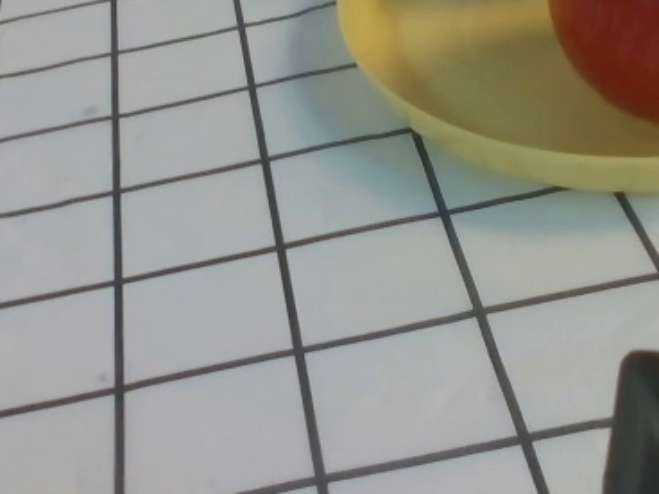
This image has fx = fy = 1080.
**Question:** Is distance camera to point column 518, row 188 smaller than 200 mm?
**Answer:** no

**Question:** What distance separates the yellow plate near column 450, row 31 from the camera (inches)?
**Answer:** approximately 14 in

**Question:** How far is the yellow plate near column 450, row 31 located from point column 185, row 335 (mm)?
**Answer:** approximately 145 mm

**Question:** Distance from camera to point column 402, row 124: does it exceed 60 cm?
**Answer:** no

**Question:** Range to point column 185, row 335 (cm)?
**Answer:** approximately 29 cm

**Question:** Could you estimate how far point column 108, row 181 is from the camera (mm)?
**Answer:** approximately 344 mm

